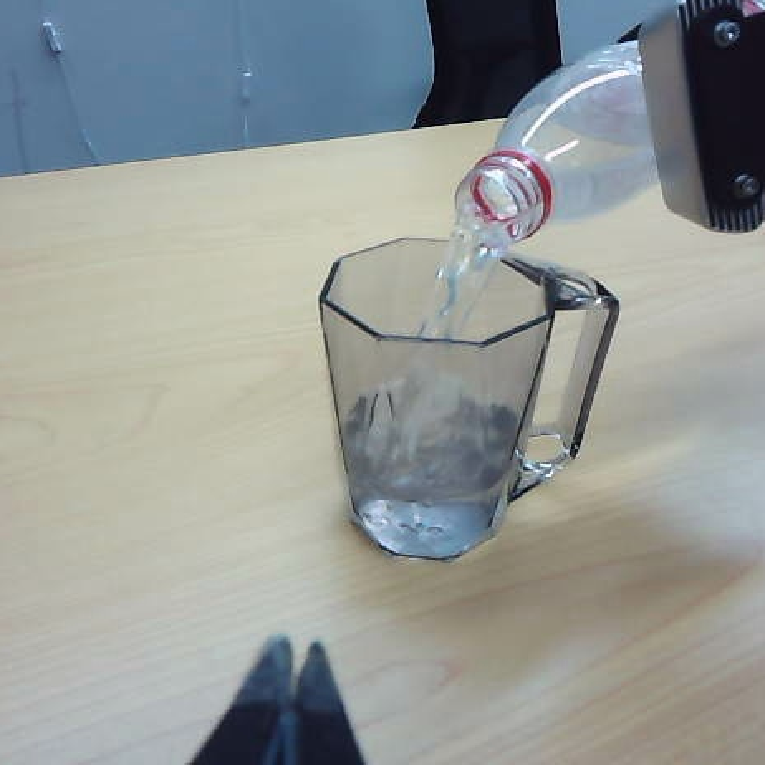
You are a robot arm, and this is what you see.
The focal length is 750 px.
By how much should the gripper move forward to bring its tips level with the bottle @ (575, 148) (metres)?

roughly 0.207 metres

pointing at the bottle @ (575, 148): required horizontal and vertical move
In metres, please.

right 0.080 metres, up 0.019 metres

